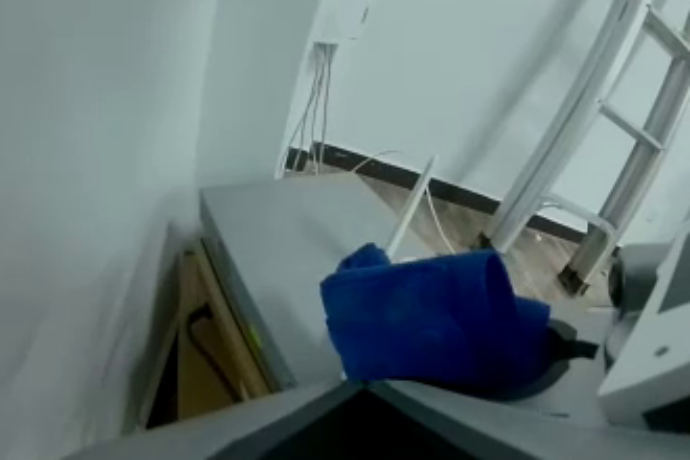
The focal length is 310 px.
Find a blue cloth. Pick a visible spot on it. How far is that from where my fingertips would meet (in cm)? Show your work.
Where the fingertips would meet: pixel (381, 368), depth ≈ 11.0 cm
Blue cloth: pixel (448, 320), depth ≈ 11.5 cm
Forward = object depth − fingertip depth = 11.5 − 11.0 = 0.5 cm
Right of the fingertips ≈ 2.6 cm
Down from the fingertips ≈ -1.6 cm
Straight-line distance = √(forward² + right² + down²) = √(0.5² + 2.6² + (-1.6)²) = 3.1 cm
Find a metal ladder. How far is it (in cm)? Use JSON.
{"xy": [619, 208], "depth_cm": 103.4}
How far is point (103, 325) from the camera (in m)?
0.236
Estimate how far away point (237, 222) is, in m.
0.301
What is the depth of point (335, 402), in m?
0.090
